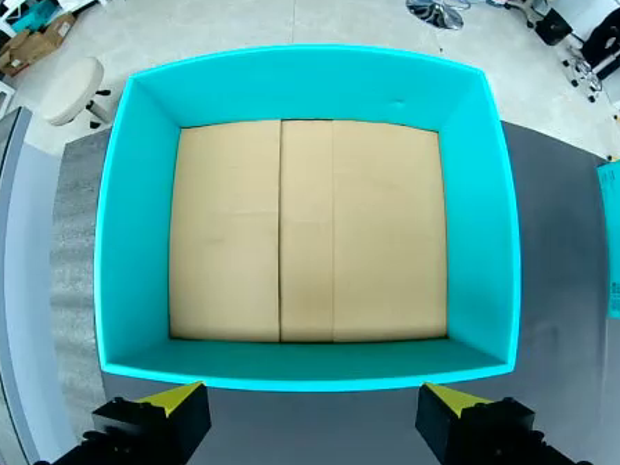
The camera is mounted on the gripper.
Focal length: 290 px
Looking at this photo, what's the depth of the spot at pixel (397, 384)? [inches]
In camera coordinates, the spot at pixel (397, 384) has a depth of 7.6 in.
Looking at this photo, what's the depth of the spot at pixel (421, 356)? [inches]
In camera coordinates, the spot at pixel (421, 356) has a depth of 9.9 in.
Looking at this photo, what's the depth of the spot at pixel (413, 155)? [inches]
In camera coordinates, the spot at pixel (413, 155) has a depth of 14.2 in.
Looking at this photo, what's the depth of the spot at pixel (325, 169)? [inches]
In camera coordinates, the spot at pixel (325, 169) has a depth of 14.1 in.
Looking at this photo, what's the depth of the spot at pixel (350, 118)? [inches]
In camera coordinates, the spot at pixel (350, 118) has a depth of 14.3 in.
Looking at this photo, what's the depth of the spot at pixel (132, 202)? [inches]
In camera coordinates, the spot at pixel (132, 202) has a depth of 10.4 in.
